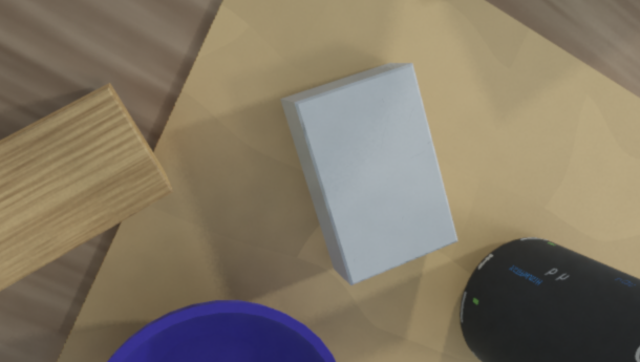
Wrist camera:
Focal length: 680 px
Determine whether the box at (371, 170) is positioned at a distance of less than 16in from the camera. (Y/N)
Y
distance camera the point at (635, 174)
10.5in
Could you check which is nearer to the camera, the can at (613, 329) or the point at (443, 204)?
The can at (613, 329)
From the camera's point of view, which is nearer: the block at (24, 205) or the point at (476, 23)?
The block at (24, 205)
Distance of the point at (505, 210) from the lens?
9.9in
